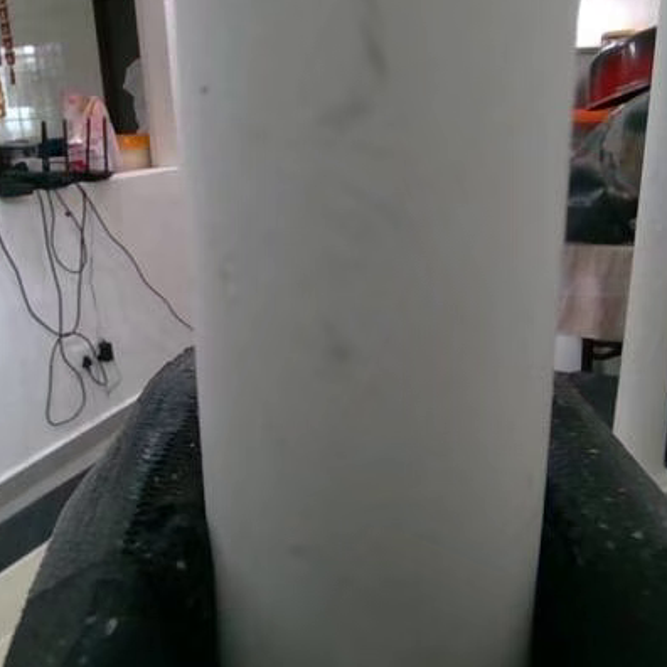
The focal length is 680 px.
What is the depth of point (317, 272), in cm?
5.9
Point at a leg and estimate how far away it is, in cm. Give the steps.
Location: (376, 302)
Edges: (197, 284), (558, 284)
Size in the image = 558 − 197 = 361 px
Actual size ≈ 3.3 cm
Depth = focal length × actual size ÷ size in the image = 680 × 3.3 ÷ 361 = 6.2 cm
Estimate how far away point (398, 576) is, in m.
0.06
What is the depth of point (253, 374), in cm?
5.7
